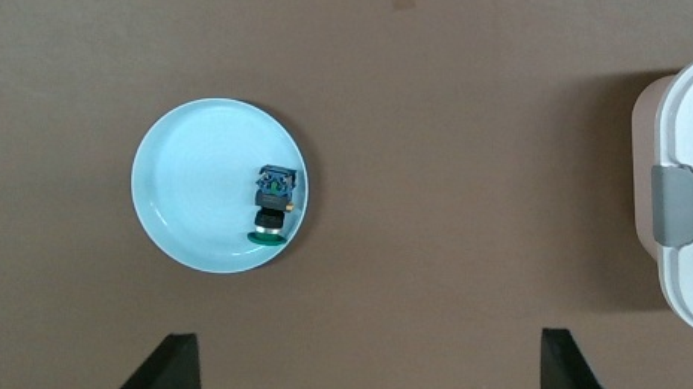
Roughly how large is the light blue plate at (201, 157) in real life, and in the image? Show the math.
Physical size ~ 18.5 cm
Edge pixels: (131, 185), (307, 185)
Size in pixels = 307 - 131 = 176 px
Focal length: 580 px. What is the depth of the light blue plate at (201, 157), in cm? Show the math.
Depth = focal length * physical size / size in pixels = 580 * 18.5 / 176 = 61.0 cm
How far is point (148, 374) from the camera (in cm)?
12.6
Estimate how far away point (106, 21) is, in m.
0.601
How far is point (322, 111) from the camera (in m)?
0.607
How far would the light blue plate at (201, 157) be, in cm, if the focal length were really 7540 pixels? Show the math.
Depth = focal length * physical size / size in pixels = 7540 * 18.5 / 176 = 792.6 cm
